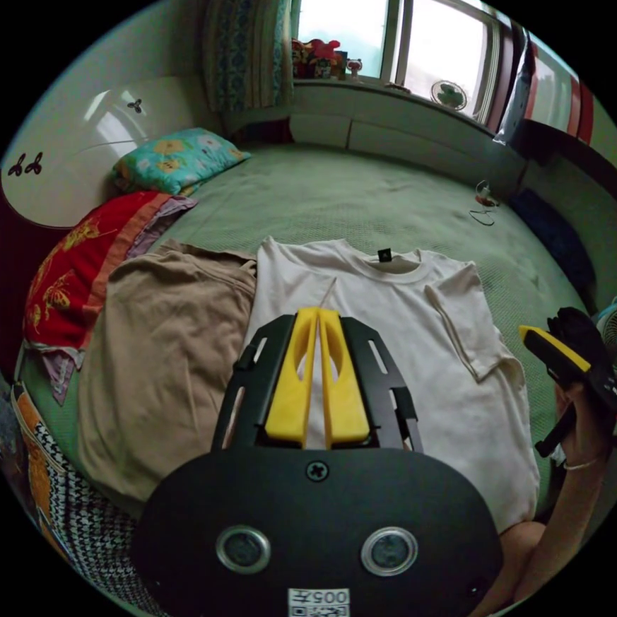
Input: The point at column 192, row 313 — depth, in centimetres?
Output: 23.7 cm
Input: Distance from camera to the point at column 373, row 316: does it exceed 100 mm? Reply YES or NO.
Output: YES
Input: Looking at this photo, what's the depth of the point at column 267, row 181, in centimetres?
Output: 65.8 cm
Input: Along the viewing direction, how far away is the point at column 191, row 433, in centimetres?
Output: 17.7 cm
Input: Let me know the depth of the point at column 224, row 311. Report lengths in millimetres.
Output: 250 mm
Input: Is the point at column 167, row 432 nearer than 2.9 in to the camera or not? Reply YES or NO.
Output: NO
